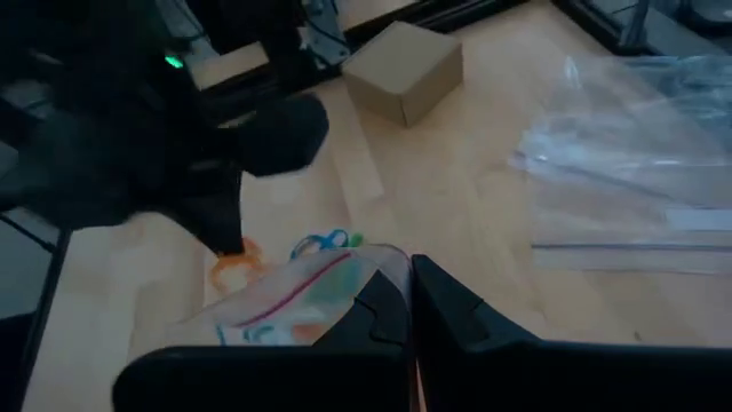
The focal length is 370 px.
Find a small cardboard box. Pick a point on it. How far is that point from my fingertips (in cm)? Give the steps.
Where the fingertips would meet: at (405, 270), depth ~ 10.9 cm
Small cardboard box: at (403, 72), depth ~ 42.0 cm
Ahead = object depth - fingertip depth = 42.0 - 10.9 = 31.1 cm
Right of the fingertips ~ 2.8 cm
Down from the fingertips ~ -17.1 cm
Total distance = sqrt(ahead**2 + right**2 + down**2) = sqrt(31.1**2 + 2.8**2 + (-17.1)**2) = 35.6 cm
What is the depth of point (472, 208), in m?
0.36
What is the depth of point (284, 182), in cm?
44.9
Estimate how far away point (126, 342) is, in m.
0.38
